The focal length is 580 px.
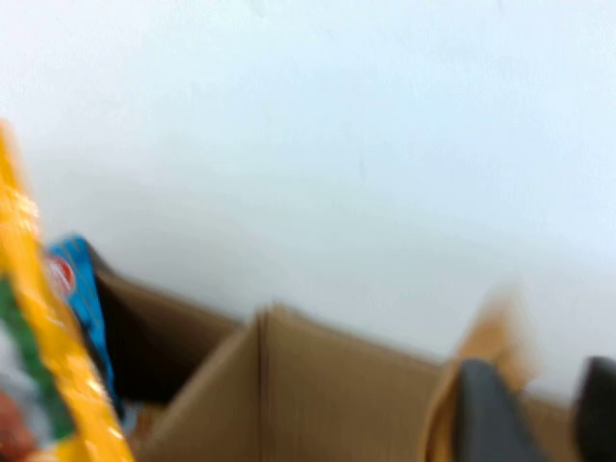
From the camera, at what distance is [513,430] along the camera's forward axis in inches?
3.39

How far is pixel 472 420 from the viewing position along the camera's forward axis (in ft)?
0.291

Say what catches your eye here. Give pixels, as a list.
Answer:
- packet (485,346)

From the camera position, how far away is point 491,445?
0.082 meters
